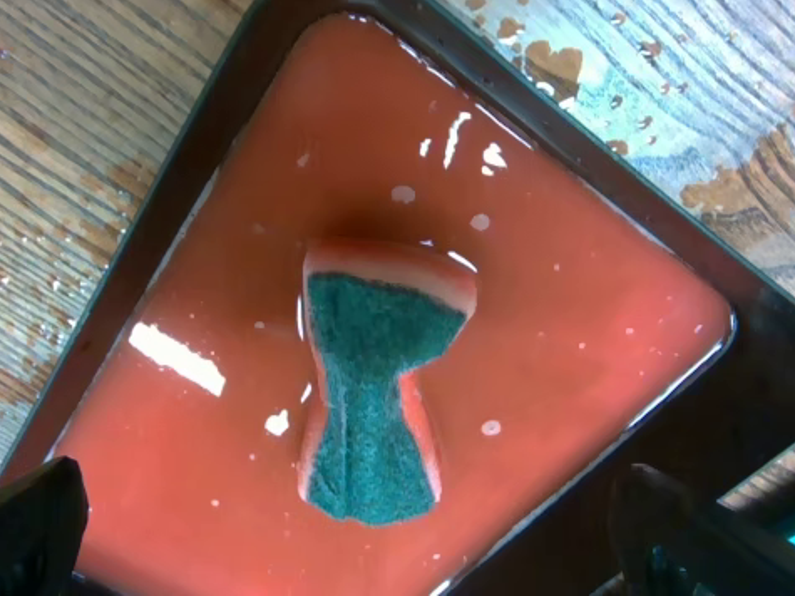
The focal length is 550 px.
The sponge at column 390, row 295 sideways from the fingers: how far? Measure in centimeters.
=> 1.2 centimeters right.
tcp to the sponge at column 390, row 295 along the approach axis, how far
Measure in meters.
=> 0.067 meters.
